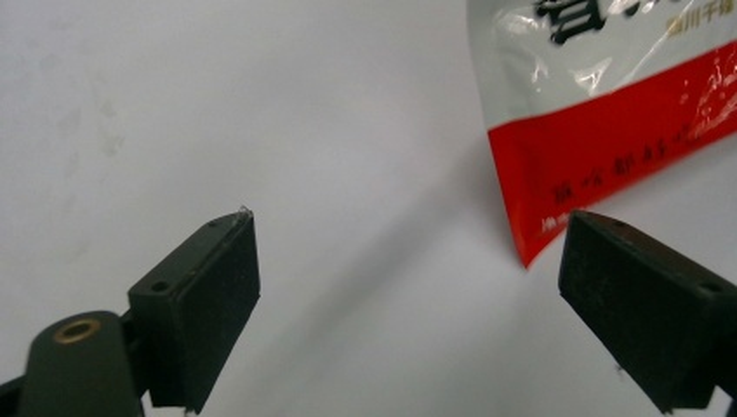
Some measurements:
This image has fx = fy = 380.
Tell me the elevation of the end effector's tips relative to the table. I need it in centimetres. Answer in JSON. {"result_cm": 5.6}
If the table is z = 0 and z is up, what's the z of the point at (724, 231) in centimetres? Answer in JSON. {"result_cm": 0.0}
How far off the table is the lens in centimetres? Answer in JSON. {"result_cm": 16.7}
